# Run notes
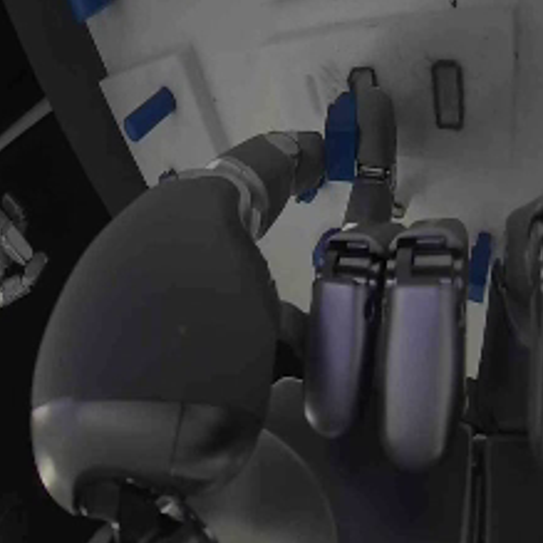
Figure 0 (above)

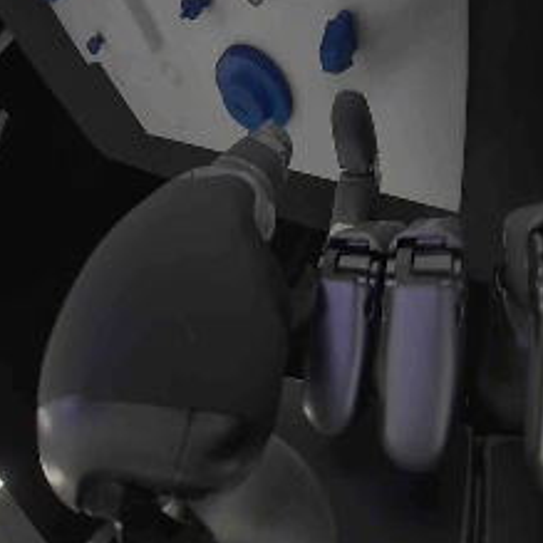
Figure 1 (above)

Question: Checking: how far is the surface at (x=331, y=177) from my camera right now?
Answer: 10.9 in

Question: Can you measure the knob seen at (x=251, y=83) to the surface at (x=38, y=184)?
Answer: 59.6 in

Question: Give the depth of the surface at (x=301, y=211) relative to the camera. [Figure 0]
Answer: 9.5 in

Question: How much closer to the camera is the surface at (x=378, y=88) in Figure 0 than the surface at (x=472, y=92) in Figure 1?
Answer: 0.9 in

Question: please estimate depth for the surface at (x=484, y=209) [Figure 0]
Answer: 5.7 in

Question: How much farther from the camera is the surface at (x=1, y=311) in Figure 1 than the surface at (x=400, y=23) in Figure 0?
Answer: 40.6 in

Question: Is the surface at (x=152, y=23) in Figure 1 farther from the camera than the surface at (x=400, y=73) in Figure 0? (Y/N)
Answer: Y

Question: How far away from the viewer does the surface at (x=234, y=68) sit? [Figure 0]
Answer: 7.4 in

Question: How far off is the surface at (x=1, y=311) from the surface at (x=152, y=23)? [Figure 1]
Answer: 53.9 in

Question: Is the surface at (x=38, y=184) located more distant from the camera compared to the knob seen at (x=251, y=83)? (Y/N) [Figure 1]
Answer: Y

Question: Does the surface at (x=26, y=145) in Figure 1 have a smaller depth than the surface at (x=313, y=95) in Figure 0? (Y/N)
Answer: N

